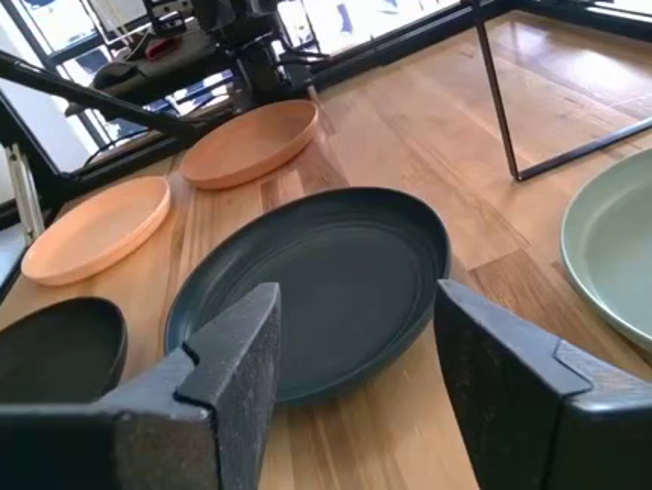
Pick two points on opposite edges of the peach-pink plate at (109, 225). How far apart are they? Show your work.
Real span ≈ 18.2 cm
Edge pixels: (30, 278), (169, 186)
Span in pixels = sqrt((169 - 30)^2 + (278 - 186)^2) = 167 px
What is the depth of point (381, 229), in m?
0.367
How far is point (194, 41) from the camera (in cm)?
104.9
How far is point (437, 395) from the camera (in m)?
0.254
